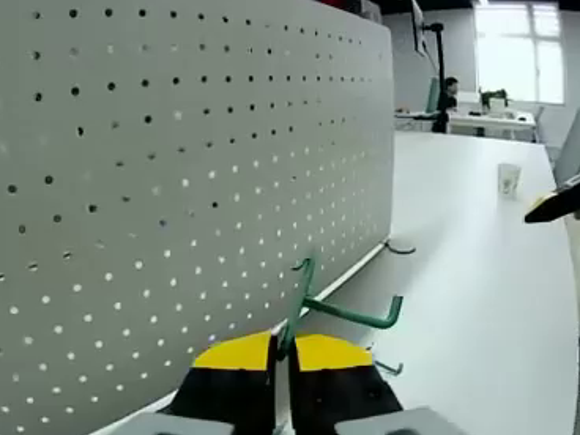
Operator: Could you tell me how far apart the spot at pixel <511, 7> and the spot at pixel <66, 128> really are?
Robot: about 619.9 cm
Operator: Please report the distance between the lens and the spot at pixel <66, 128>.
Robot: about 16.7 cm
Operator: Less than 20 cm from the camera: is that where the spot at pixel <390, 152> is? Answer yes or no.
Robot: no
